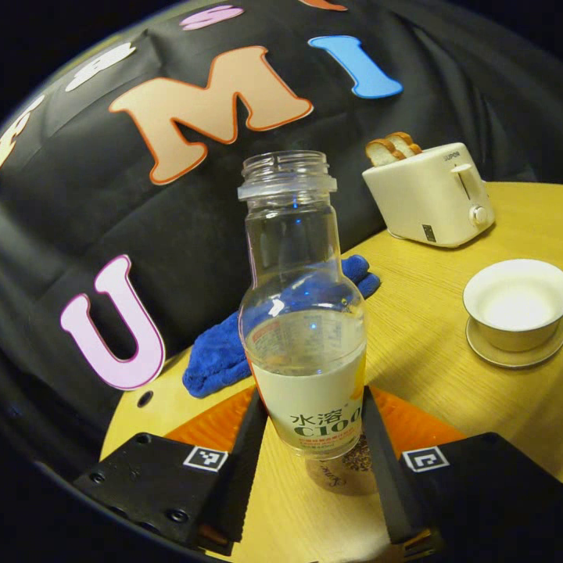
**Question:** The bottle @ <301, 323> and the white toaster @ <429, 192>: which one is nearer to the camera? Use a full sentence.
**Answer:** Between the bottle @ <301, 323> and the white toaster @ <429, 192>, the one that comes first in depth is the bottle.

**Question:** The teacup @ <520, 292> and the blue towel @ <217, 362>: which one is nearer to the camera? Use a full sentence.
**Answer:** Between the teacup @ <520, 292> and the blue towel @ <217, 362>, the one that comes first in depth is the teacup.

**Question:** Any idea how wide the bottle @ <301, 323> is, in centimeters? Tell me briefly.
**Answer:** In reality, the bottle @ <301, 323> is 5.0 cm wide.

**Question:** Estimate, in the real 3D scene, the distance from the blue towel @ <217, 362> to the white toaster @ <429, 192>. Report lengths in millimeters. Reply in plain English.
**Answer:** Straight-line distance, the blue towel @ <217, 362> to the white toaster @ <429, 192>: 376 mm.

